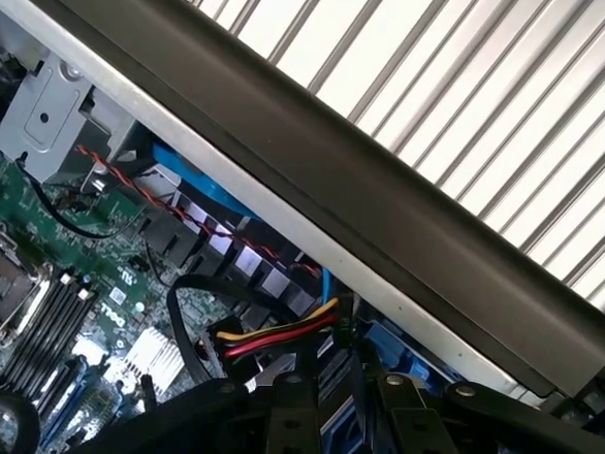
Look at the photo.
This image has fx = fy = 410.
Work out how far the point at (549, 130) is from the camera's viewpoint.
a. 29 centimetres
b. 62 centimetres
a
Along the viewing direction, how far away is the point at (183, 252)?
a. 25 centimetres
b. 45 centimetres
a
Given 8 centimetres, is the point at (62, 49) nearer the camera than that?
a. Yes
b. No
b
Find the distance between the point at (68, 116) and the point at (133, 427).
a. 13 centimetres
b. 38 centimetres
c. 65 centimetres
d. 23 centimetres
d
